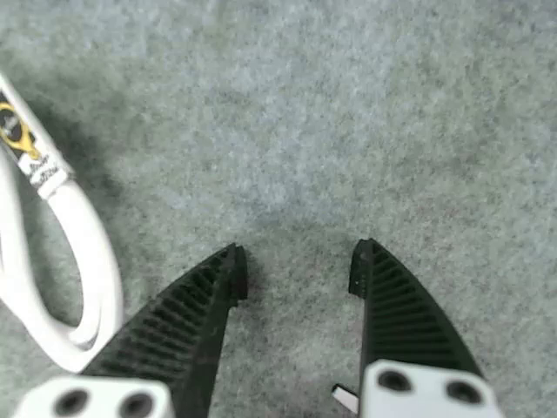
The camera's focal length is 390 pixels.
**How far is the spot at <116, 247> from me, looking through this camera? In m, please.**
approximately 0.128 m

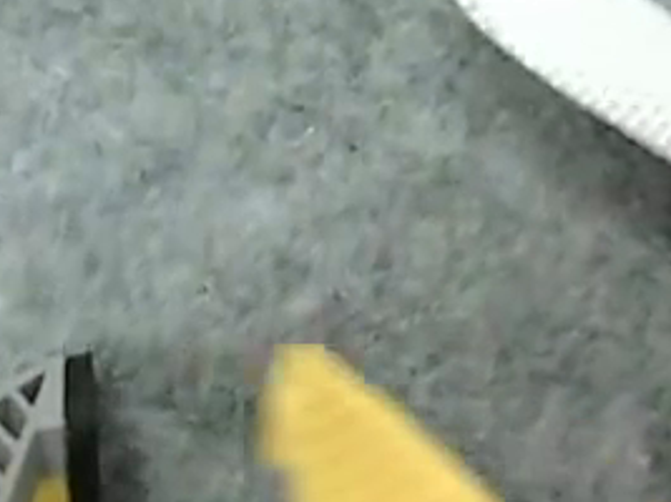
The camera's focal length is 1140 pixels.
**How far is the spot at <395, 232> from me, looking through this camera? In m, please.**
approximately 0.126 m

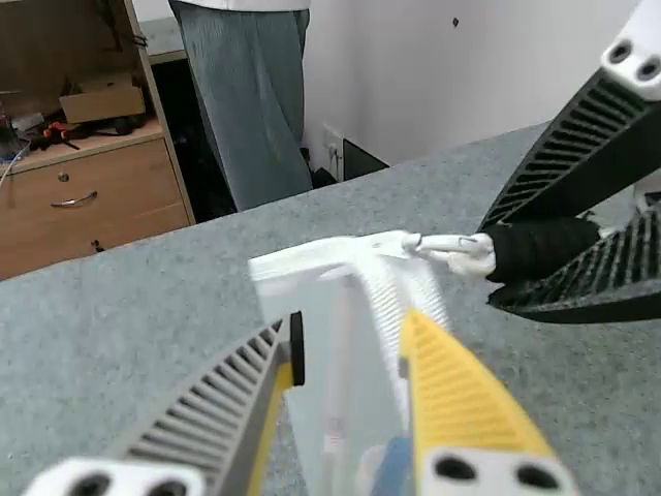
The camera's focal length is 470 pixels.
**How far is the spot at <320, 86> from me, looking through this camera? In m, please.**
approximately 1.550 m

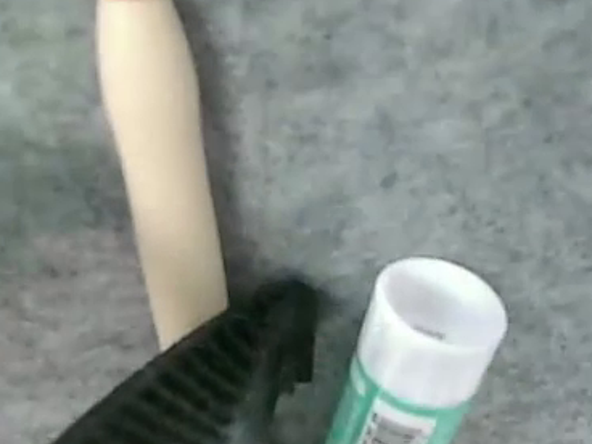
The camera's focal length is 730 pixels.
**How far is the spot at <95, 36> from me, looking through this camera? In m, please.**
approximately 0.090 m

